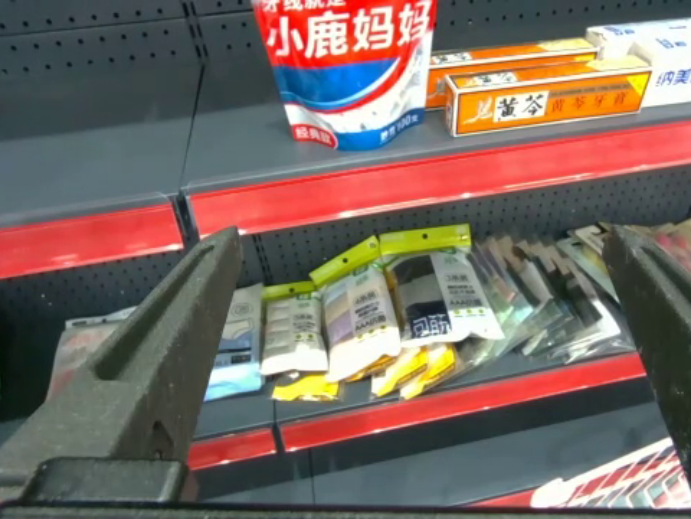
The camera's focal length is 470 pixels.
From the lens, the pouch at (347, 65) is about 380 millimetres away.
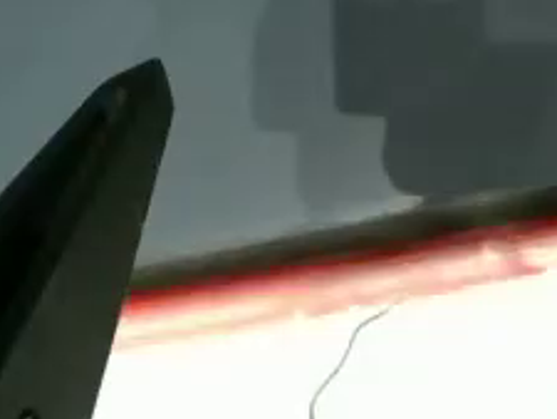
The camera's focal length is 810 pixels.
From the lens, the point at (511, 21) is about 190 millimetres away.
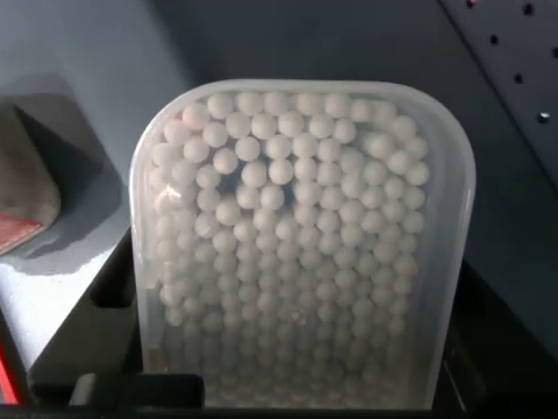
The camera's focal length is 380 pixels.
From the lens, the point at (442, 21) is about 223 millimetres away.
